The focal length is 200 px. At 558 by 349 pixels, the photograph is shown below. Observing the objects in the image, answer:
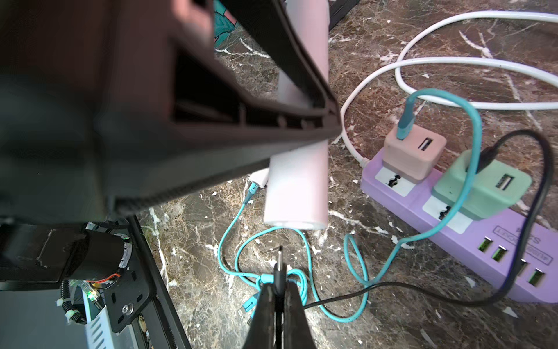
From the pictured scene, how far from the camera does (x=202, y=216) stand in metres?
0.299

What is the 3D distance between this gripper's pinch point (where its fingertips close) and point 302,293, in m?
0.125

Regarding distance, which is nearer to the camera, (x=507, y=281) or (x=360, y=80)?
(x=507, y=281)

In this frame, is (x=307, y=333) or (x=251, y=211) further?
(x=251, y=211)

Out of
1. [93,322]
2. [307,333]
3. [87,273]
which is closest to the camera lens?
[307,333]

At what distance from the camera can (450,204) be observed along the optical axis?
17.1 centimetres

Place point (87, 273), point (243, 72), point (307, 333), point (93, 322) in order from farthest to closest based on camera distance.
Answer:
point (243, 72), point (93, 322), point (87, 273), point (307, 333)

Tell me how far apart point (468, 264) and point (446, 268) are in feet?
0.055

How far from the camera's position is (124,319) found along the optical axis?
26.4 centimetres

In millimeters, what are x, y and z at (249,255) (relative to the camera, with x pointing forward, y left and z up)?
(250, 34, -90)

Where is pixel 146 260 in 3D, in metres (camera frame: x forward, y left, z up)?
(0.301, 0.201, -0.116)

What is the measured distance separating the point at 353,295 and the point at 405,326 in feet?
0.153

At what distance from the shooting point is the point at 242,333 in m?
0.218

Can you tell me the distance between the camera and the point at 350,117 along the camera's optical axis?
0.920 ft

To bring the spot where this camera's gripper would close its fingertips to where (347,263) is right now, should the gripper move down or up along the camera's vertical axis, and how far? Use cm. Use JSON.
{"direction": "down", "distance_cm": 3.3}

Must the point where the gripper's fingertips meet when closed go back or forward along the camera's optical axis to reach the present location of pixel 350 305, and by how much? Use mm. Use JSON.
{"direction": "forward", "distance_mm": 100}

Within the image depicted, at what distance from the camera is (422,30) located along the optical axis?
0.300 m

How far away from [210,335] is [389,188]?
253mm

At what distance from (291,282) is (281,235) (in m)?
0.160

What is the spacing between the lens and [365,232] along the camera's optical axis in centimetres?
21.7

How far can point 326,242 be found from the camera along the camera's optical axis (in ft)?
0.742

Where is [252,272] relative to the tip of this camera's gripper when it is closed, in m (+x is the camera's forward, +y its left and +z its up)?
(0.145, 0.031, -0.056)

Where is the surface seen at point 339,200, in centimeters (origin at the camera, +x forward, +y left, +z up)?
(24.0, -7.7, -2.4)

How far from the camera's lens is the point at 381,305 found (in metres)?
0.188

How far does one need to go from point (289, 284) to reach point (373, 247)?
15.9 centimetres

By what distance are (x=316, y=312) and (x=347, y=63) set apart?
340mm

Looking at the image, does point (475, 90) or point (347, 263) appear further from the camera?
point (475, 90)
